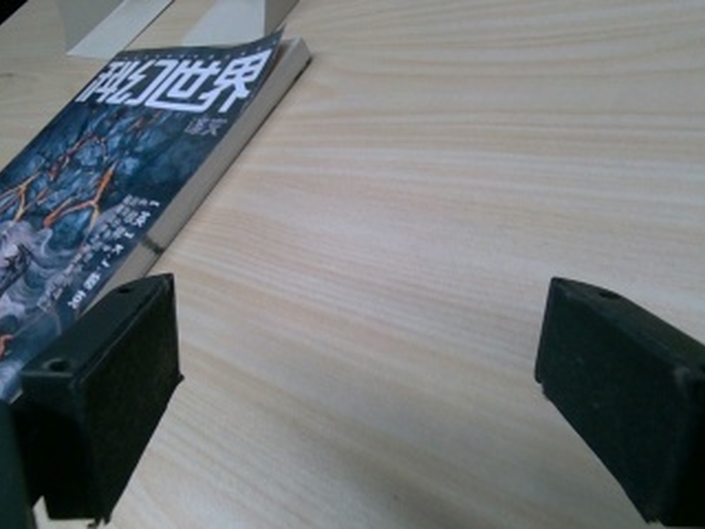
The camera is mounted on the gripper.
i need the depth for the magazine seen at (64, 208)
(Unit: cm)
Approximately 23.2cm.
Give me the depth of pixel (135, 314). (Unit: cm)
Pixel (135, 314) sits about 7.6cm away.
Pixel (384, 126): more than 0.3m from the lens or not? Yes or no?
no
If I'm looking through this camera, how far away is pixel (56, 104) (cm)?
34.7cm or so.
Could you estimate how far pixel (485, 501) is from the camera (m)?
0.109m, roughly.
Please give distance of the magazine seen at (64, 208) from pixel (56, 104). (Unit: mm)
About 169mm, straight-line.
